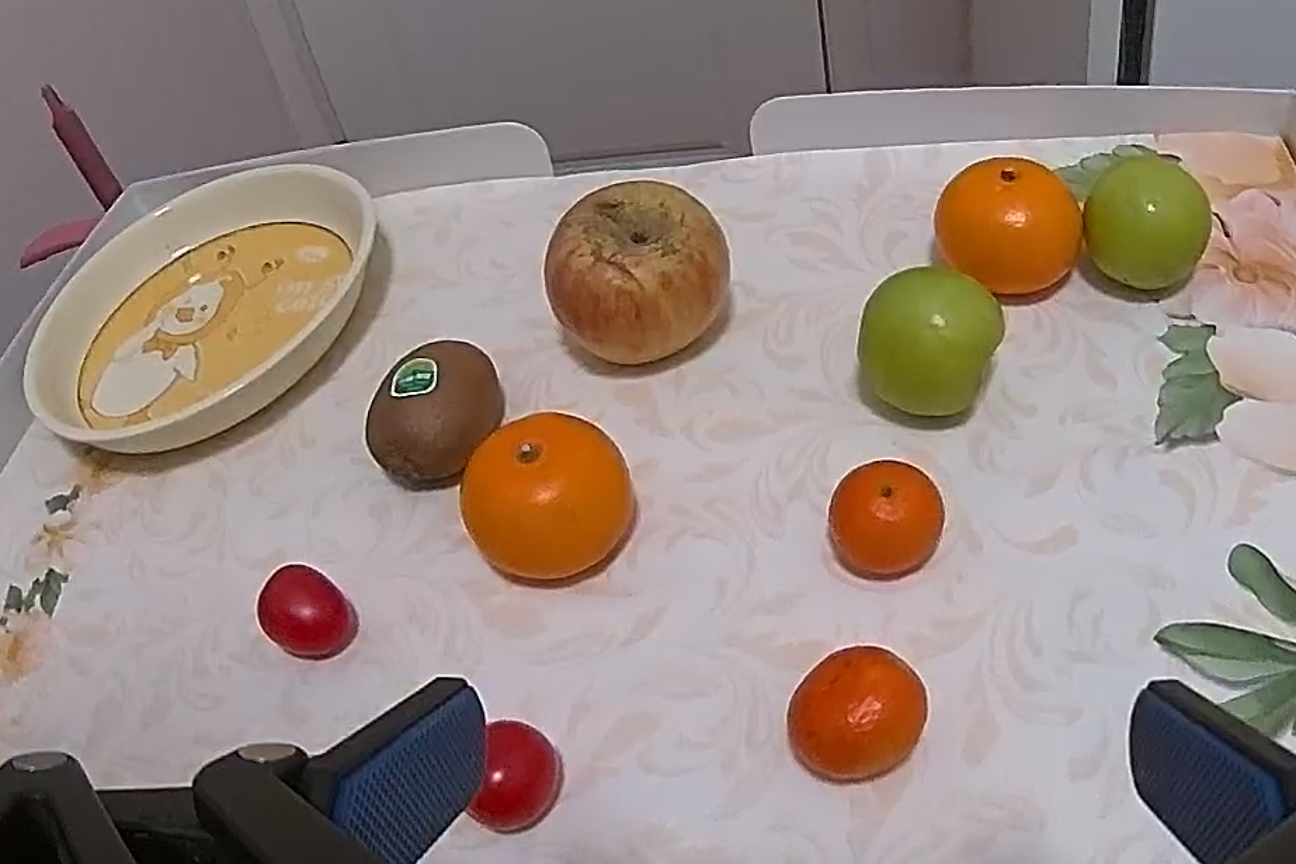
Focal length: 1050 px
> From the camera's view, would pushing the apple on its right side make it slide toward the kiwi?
yes
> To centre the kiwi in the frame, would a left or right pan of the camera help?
left
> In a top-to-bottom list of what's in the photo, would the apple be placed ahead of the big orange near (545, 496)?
yes
